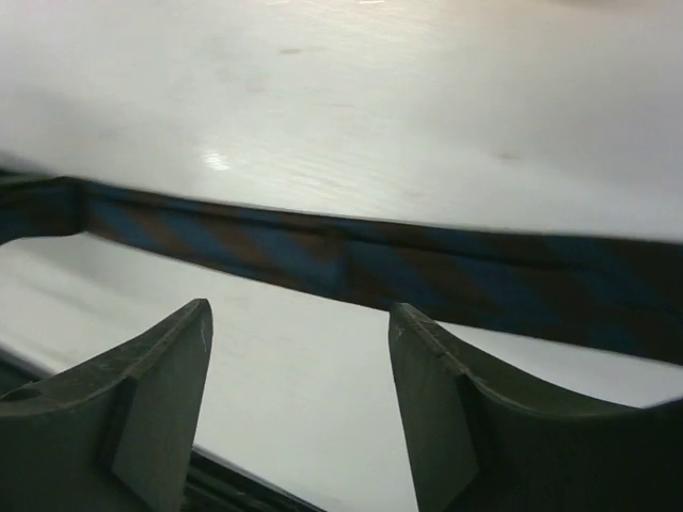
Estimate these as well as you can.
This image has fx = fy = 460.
which one is more distant the surface at (66, 361) or the surface at (199, 171)
Answer:
The surface at (66, 361).
Say how far the surface at (199, 171) is from the surface at (66, 361). Measure in cm. Round it. Spell it out.
Answer:
Twenty-six centimetres.
How far is the surface at (306, 162) located from the surface at (615, 241) in cm? Round it. Spell it out.
Answer:
Seventeen centimetres.
Could you estimate how far the surface at (59, 489) is from the camera in cm? Round it. Spell it out.
Answer:
Six centimetres.
How far off is the surface at (72, 335) from whoever took this picture in cm? Round it. Spell it out.
Answer:
Forty centimetres.
How far into the scene is the surface at (615, 241), counting from the camera in cm? Round it. Spell it out.
Answer:
Twenty-five centimetres.
how far away is the surface at (306, 162) from the camera in this shot
Measure in cm. Round it. Spell it out.
Answer:
Twenty-eight centimetres.
Give me the depth of the surface at (646, 264). Measure in cm. Round it. Spell it out.
Answer:
Twenty-five centimetres.
